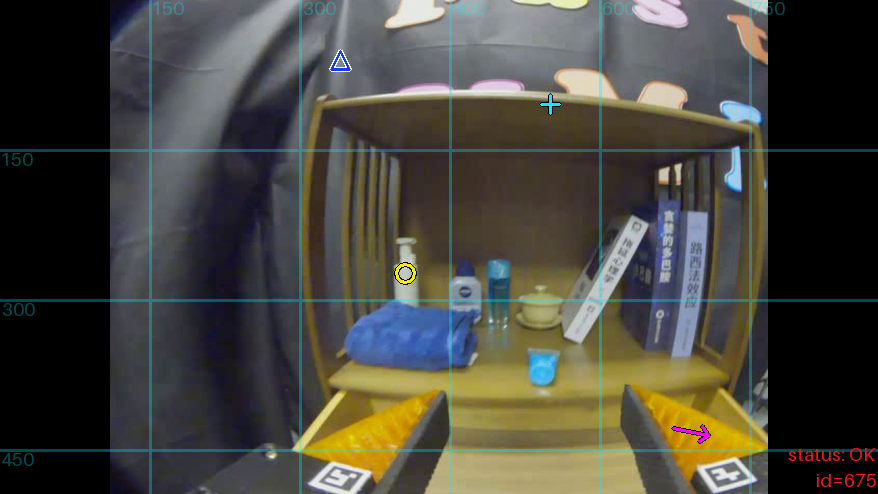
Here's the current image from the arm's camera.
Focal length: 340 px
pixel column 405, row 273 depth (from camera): 61.6 cm
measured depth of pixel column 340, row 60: 80.3 cm
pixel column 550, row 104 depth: 34.0 cm
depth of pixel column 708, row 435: 6.9 cm
